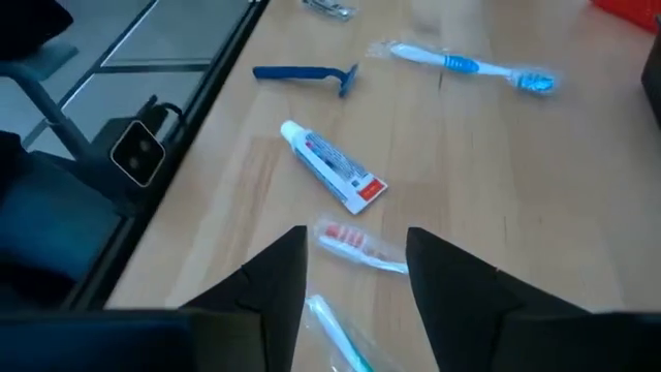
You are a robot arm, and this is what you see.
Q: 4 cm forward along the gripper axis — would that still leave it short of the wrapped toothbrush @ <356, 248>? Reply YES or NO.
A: YES
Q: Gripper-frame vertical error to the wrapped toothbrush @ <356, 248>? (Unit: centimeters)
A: Down: 6 cm
